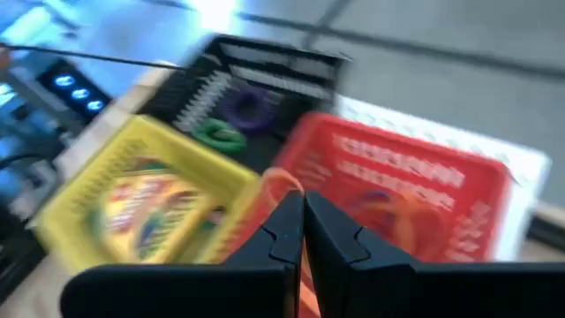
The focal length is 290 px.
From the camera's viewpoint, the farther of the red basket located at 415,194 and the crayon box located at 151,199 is the crayon box.
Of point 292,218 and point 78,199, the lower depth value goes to point 292,218.
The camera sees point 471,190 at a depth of 15 cm.
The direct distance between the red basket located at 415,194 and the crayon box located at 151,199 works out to 19 cm.
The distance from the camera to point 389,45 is 163 cm.
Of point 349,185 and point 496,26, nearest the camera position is point 349,185.
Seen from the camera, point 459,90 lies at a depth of 135 cm.
